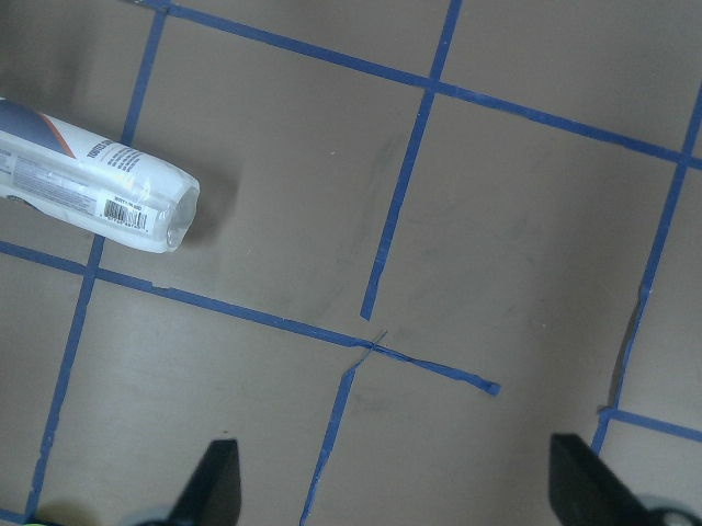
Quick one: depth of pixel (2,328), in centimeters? roughly 45.5 centimeters
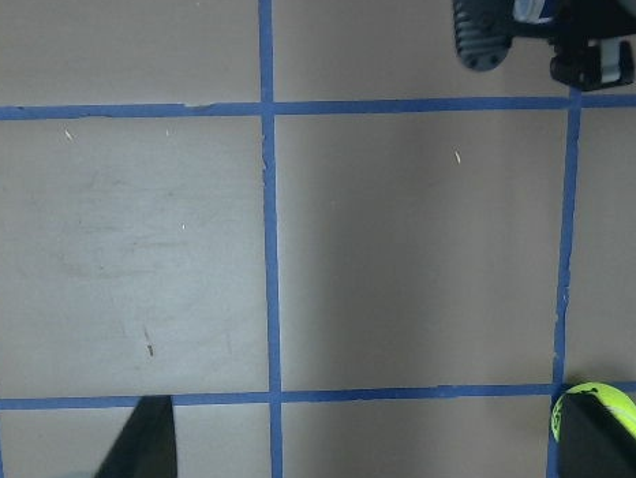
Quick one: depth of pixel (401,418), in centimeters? roughly 52.9 centimeters
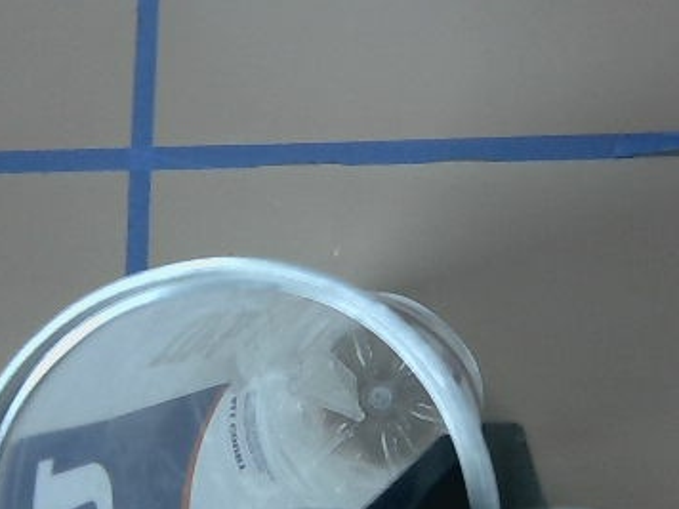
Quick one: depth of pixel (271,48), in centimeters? roughly 37.6 centimeters
